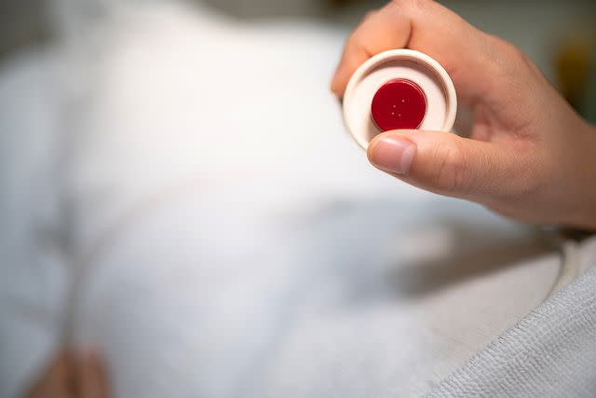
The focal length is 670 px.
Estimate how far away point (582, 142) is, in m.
0.272
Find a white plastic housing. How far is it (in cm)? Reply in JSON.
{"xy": [392, 72], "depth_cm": 25.2}
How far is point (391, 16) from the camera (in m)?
0.250
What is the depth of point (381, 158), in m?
0.235
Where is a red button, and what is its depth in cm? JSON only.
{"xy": [399, 105], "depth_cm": 24.9}
